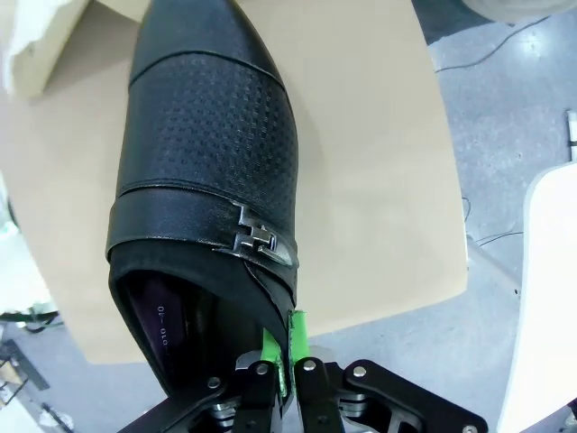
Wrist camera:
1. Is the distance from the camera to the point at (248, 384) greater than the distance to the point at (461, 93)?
Nope.
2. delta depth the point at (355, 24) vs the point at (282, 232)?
Roughly 15.0 cm.
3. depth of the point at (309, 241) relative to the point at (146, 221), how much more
Roughly 25.8 cm.
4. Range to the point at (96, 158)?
Roughly 38.4 cm.
